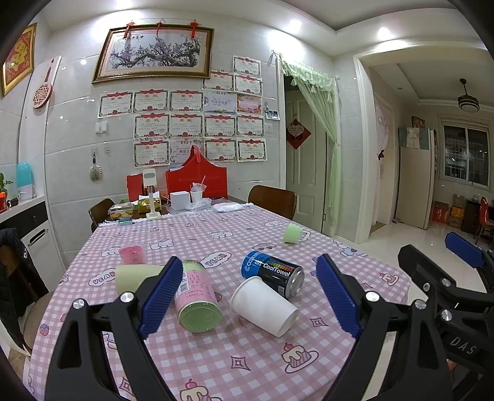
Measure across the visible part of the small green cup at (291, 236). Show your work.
Physical span ≈ 5.8 cm
Edges: (289, 243), (296, 224)
Apparent span = √((296 - 289)² + (243 - 224)²) = 20 px
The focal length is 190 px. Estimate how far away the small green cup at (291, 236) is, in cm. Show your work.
Distance = focal length × physical span / apparent span = 190 × 5.8 / 20 = 55.1 cm
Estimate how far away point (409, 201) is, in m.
2.461
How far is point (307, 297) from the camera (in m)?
0.322
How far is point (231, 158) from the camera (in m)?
1.508
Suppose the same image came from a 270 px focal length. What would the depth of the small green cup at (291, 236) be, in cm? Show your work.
Distance = focal length × physical span / apparent span = 270 × 5.8 / 20 = 78.3 cm
